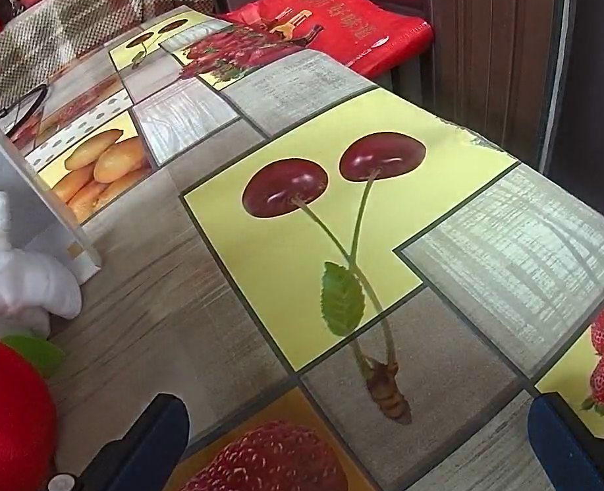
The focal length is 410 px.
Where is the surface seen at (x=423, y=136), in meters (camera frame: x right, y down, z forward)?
(0.056, -0.052, 0.182)

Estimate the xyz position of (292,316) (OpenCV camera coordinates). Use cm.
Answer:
(-0.4, 2.4, 13.8)

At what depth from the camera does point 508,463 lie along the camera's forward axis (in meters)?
0.088

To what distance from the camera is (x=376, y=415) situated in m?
0.109

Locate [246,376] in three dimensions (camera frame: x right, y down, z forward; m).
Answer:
(-0.019, 0.043, 0.128)

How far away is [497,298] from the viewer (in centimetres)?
12.1

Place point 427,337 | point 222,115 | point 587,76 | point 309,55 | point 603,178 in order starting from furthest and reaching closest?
1. point 603,178
2. point 587,76
3. point 309,55
4. point 222,115
5. point 427,337

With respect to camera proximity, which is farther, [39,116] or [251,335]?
[39,116]

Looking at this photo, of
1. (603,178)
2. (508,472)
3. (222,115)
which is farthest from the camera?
(603,178)

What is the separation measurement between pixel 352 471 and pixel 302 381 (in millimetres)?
33

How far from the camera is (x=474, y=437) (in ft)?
0.315

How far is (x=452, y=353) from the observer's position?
114 mm

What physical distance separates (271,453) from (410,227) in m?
0.095

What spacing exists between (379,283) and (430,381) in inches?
1.57

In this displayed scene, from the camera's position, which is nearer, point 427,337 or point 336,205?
point 427,337

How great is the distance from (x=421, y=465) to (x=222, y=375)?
70 millimetres

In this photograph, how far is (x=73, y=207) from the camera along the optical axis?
0.757 feet

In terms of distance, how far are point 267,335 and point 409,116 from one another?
0.133 meters

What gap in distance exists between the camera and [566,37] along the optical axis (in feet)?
0.715

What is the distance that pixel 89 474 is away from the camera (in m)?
0.067

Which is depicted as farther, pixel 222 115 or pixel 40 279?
pixel 222 115

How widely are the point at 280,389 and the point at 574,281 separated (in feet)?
0.344

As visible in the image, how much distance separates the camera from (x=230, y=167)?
0.673ft
